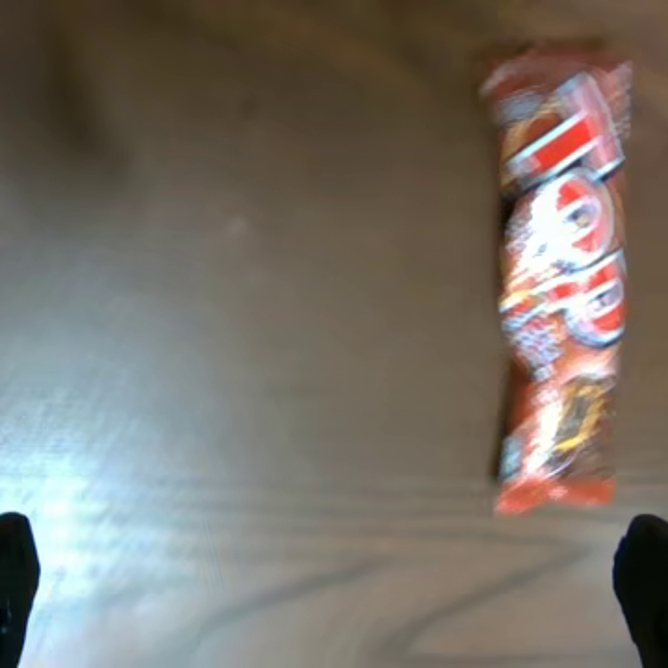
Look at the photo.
(1) Looking down from my wrist, is the orange pack near (555, 89) off to my left? Write 1 for yes and 0 for no.
Solution: 0
(2) you need to point at the orange pack near (555, 89) - up or down in your camera picture?
Solution: Up
(3) How far must the jaws travel forward to reach the level of the orange pack near (555, 89)? Roughly is fine.
Solution: Around 14 cm
